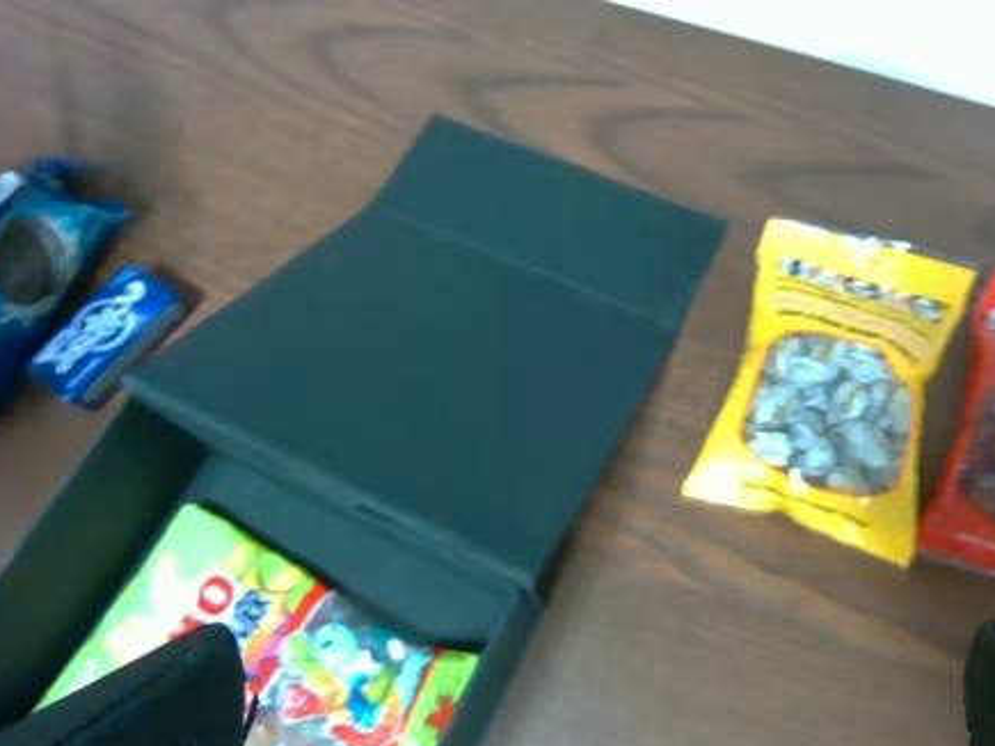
Horizontal direction for moving the yellow pack to the lid? (left/right) Left
Moving forward 190 millimeters, would the gripper's fingertips stop short of the lid? Yes or no? Yes
